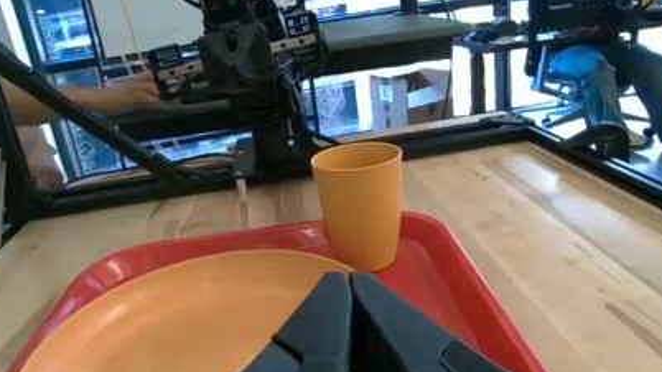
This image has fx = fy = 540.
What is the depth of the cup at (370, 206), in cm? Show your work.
Physical size ≈ 7.3 cm
Edge pixels: (321, 206), (402, 206)
Size in pixels = 402 - 321 = 81 px
Distance = focal length · physical size / size in pixels = 540 · 7.3 / 81 = 48.7 cm
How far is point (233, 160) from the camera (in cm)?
81.3
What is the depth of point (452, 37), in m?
1.041
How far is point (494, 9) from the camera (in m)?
3.559
